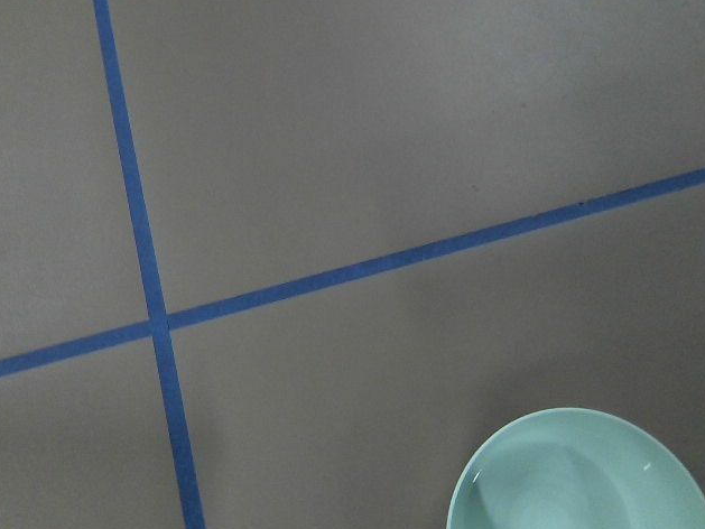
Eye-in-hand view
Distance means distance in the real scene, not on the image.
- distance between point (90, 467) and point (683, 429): 321 millimetres
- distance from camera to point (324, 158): 335 millimetres
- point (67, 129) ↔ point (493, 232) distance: 281 millimetres
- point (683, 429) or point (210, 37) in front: point (683, 429)
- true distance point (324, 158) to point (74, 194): 157 millimetres
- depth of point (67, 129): 339 millimetres
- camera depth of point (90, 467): 274 millimetres
